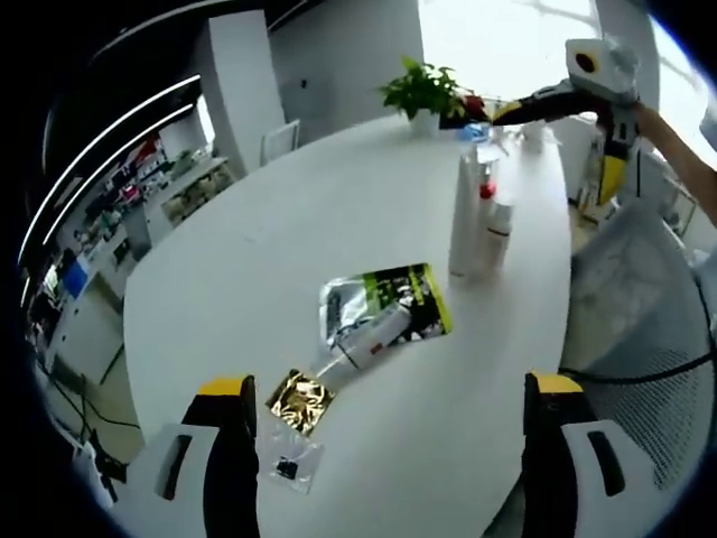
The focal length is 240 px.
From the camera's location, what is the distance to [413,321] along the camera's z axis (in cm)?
28.2

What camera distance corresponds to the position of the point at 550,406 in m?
0.06

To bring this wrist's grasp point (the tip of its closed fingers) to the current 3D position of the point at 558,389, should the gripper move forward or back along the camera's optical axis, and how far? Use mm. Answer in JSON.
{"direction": "back", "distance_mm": 53}

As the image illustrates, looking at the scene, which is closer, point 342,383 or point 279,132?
point 342,383

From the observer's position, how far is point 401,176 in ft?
1.91

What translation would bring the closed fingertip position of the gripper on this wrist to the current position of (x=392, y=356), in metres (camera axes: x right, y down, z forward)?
(0.015, 0.040, 0.131)

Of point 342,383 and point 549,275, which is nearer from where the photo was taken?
point 342,383

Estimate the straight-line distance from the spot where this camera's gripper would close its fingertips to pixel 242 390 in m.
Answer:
0.07

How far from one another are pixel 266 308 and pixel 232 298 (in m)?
0.09

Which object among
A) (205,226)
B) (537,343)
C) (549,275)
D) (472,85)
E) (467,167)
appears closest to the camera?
(467,167)

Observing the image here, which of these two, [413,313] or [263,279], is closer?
[413,313]

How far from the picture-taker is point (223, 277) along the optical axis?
396mm

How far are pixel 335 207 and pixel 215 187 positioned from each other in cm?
373.5

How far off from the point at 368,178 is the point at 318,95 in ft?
8.60

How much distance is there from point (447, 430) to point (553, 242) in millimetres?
359

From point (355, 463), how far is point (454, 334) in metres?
0.18

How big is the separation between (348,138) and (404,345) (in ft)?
3.56

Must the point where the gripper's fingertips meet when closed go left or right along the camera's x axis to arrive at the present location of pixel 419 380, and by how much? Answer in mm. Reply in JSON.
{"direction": "right", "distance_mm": 42}

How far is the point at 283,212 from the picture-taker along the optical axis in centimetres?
53.6

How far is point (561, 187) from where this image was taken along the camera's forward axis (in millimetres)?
486

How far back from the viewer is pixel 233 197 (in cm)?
71.5

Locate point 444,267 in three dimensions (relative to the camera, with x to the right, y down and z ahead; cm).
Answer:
(9.1, -1.3, 33.9)

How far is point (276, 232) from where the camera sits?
474 mm

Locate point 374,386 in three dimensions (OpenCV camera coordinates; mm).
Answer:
(-8, 116, 233)

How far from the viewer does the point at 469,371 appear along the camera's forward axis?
22.9cm

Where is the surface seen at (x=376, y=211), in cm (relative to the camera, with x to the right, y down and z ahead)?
(-1.0, -13.2, 47.1)

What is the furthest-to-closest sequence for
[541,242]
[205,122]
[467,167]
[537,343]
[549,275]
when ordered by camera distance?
1. [205,122]
2. [541,242]
3. [549,275]
4. [537,343]
5. [467,167]
